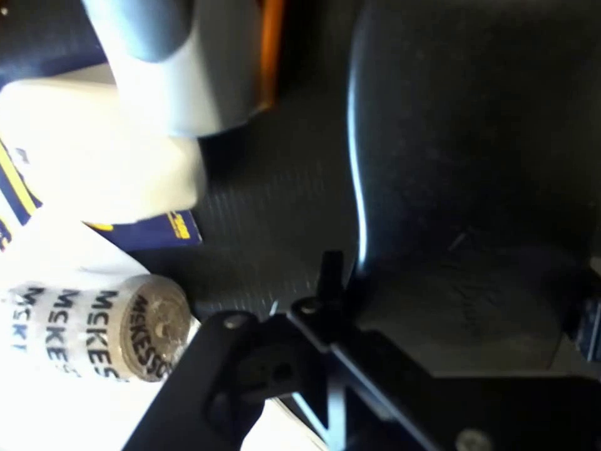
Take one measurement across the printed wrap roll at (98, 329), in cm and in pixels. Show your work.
True span ≈ 3.9 cm
Edges: (96, 290), (102, 377)
Span in the image = √((102 - 96)² + (377 - 290)²) = 87 px
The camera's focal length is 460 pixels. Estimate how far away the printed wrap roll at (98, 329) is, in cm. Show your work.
Distance from the camera = focal length · true span / span in the image = 460 · 3.9 / 87 = 20.6 cm
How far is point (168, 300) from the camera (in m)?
0.228
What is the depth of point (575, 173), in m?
0.119
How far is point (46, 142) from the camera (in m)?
0.178
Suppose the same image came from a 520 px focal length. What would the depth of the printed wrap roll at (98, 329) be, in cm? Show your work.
Distance from the camera = focal length · true span / span in the image = 520 · 3.9 / 87 = 23.3 cm
